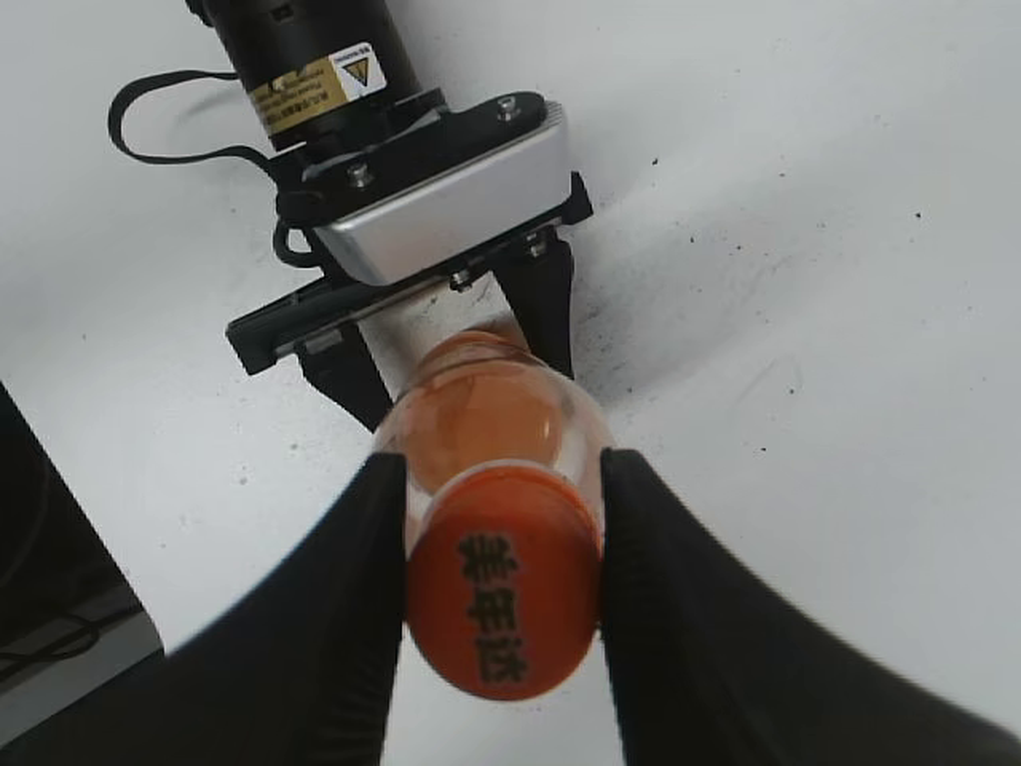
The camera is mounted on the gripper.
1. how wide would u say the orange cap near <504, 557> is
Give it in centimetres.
Probably around 2.6 cm.
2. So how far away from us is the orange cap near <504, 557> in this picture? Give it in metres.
It's about 0.106 m away.
